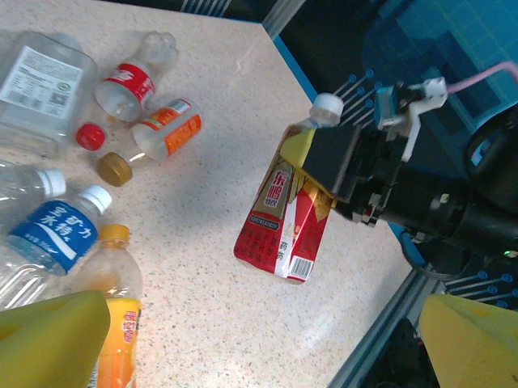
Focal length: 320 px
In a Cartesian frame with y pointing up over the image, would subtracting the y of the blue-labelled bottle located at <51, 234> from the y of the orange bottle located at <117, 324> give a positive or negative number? Negative.
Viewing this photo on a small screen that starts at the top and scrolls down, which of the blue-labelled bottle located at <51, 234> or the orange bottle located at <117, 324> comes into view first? The blue-labelled bottle.
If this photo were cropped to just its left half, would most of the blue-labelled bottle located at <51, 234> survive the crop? Yes.
